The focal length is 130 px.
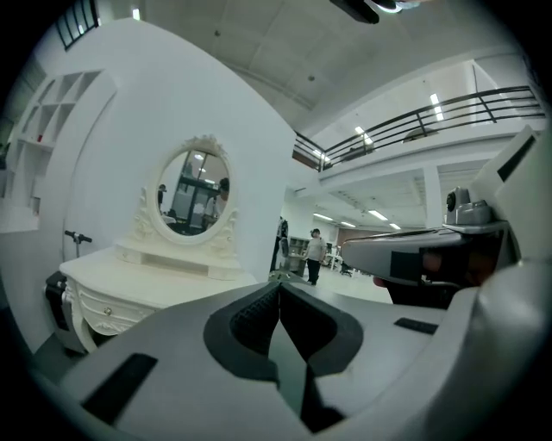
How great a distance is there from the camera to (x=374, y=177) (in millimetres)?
2002

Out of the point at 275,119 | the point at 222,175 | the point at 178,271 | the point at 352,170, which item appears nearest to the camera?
the point at 178,271

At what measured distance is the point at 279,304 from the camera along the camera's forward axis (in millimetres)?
99

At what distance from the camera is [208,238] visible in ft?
2.414

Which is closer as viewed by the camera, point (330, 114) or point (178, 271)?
point (178, 271)

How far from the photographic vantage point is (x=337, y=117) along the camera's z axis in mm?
3080

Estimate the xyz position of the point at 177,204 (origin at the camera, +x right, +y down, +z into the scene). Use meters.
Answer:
(-0.630, -0.090, 0.692)

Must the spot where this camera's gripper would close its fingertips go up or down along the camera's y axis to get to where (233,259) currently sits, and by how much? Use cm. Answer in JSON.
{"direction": "down", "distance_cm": 21.1}

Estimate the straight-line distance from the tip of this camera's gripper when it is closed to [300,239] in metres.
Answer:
4.365

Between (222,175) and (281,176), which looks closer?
(222,175)

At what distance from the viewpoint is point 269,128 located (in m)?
0.942

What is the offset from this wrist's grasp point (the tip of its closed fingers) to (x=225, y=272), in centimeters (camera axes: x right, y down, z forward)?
(-30.3, 24.6, 55.7)

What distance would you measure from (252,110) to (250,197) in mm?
722

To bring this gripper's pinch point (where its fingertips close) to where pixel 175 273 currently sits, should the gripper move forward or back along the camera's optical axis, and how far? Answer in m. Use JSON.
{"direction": "forward", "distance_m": 0.444}

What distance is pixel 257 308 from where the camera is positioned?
0.243 feet

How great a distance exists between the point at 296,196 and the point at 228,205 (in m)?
3.601

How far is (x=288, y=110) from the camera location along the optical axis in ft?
13.202

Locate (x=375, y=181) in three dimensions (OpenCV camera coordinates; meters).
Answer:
(1.900, -0.741, 2.160)

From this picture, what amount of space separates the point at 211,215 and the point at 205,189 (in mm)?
181

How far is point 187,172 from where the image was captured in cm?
71.1

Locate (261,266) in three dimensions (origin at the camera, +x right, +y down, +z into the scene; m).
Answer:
(-0.124, 0.354, 0.930)

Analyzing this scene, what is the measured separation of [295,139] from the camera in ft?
3.589

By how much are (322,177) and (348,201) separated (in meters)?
1.201

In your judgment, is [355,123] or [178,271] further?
[355,123]

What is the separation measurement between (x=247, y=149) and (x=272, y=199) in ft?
1.347

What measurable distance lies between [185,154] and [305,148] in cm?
329.2

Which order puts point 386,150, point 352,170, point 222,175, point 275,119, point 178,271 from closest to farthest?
point 178,271
point 222,175
point 275,119
point 386,150
point 352,170
